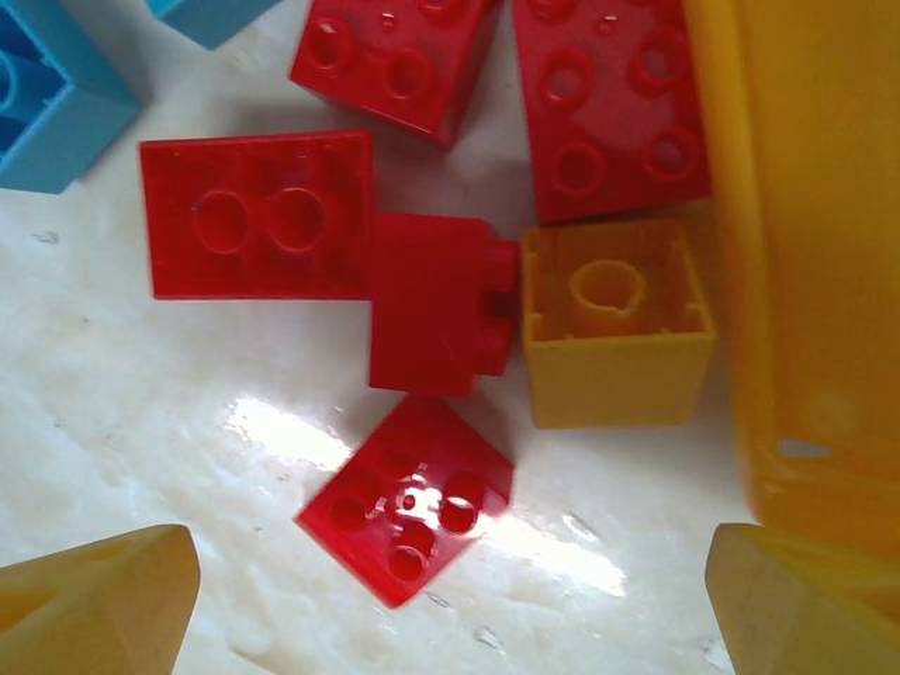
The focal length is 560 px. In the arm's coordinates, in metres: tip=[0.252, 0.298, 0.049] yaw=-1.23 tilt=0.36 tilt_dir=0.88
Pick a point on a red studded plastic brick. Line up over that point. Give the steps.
Red studded plastic brick: at (426, 484)
Spot straight below the gripper: (473, 498)
Error right in the image ≈ -0.010 m
Error up in the image ≈ 0.002 m
Image right, in the arm's axes = (cos(yaw), sin(yaw)) = (cos(-1.23), sin(-1.23)) = (0.334, -0.942)
Image up, in the arm's axes = (-sin(yaw), cos(yaw)) = (0.942, 0.334)
Move = error right * image right + error up * image up = -0.010 * (0.334, -0.942) + 0.002 * (0.942, 0.334) = (-0.001, 0.010) m
Target = tip + move = (0.252, 0.298) + (-0.001, 0.010) = (0.251, 0.308) m
Distance to move = sqrt((-0.001)^2 + 0.010^2) = 0.010 m
Lined up before moving (within 0.02 m)? 0.010 < 0.02, so yes
